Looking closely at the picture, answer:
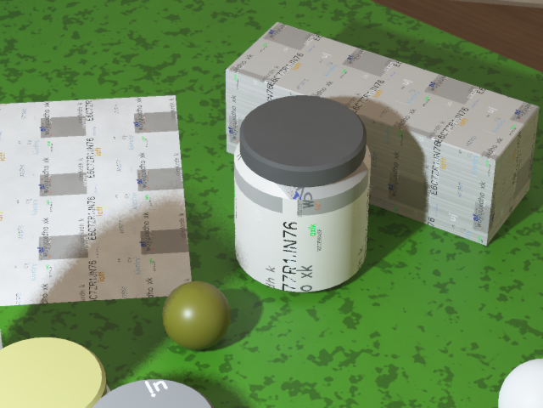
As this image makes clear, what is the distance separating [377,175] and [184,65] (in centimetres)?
20.7

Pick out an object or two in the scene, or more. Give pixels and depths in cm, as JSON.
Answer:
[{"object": "ball", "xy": [196, 315], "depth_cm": 99.2}, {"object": "jar", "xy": [301, 194], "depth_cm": 100.5}]

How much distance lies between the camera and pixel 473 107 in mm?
1093

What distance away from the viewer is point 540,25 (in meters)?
2.873

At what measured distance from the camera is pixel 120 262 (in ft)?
3.538

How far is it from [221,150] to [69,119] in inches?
4.33

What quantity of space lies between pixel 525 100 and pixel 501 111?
132 millimetres

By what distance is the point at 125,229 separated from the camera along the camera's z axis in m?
1.103

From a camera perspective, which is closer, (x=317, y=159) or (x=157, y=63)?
(x=317, y=159)

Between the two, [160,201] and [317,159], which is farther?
[160,201]

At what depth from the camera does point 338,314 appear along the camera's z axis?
1.043 meters

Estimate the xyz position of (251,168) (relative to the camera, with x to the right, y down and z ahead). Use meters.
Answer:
(-0.012, -0.021, 1.014)

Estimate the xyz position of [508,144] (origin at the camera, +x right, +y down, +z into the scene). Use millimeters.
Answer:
(145, -37, 1064)

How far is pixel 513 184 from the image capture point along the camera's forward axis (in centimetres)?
110.0

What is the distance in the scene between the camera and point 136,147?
1.171 m

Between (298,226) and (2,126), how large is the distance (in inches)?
10.68

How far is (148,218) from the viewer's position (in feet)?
3.649

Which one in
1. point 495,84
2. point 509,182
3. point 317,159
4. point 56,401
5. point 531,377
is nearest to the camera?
point 56,401
